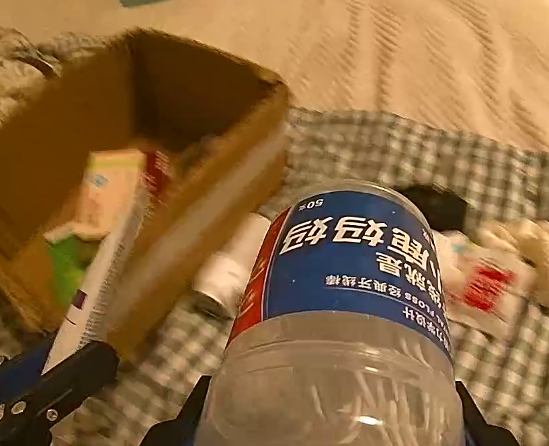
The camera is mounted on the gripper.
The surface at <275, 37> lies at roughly 62.8 cm from the camera.
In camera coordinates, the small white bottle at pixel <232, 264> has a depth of 34.1 cm.
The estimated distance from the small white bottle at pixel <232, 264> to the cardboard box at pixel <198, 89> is 19.4 cm.
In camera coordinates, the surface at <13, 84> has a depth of 56.9 cm.
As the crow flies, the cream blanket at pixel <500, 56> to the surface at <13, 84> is 72.2 cm.
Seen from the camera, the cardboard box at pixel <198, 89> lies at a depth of 41.5 cm.
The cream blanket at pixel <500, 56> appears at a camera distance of 42.7 cm.
